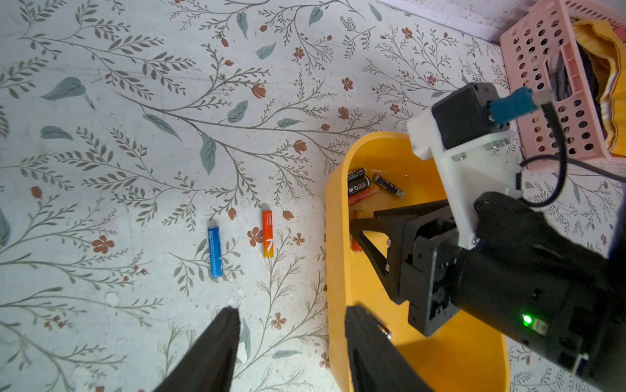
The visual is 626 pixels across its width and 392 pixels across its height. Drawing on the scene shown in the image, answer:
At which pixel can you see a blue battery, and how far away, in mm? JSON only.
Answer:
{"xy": [215, 253], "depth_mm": 199}

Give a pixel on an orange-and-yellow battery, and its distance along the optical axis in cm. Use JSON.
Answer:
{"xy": [268, 234], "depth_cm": 21.4}

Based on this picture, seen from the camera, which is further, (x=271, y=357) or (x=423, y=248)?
(x=271, y=357)

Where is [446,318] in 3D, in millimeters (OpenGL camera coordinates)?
(106, -83, -157)

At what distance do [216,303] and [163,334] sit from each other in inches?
1.80

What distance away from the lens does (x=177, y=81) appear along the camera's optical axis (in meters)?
0.222

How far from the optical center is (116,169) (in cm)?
19.5

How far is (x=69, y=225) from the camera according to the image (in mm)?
180

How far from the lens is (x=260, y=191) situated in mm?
228

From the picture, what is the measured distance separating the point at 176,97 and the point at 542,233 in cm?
29.2

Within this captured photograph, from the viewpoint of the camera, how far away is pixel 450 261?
0.144 m

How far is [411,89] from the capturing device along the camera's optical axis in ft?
0.999

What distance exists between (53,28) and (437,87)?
44.2 cm

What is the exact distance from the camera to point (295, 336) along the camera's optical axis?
8.43 inches

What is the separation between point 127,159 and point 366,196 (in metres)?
0.242

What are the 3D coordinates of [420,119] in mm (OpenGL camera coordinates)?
(84, 48, -152)

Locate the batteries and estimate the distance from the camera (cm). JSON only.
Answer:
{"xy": [358, 185], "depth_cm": 25.0}

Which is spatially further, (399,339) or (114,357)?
(399,339)

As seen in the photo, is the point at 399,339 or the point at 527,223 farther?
the point at 399,339

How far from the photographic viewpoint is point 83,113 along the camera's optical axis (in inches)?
7.67

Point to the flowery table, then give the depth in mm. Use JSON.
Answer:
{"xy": [135, 169], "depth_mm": 200}
